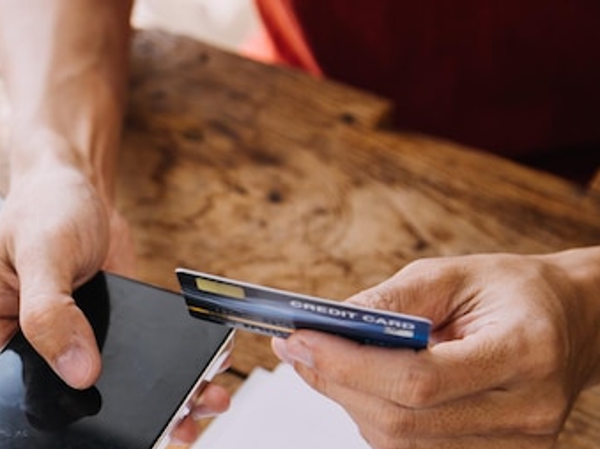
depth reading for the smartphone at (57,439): 23.0 inches
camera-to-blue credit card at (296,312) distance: 21.0 inches
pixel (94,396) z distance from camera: 23.5 inches
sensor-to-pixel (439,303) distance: 22.9 inches
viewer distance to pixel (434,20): 33.0 inches
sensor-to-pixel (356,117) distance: 29.8 inches
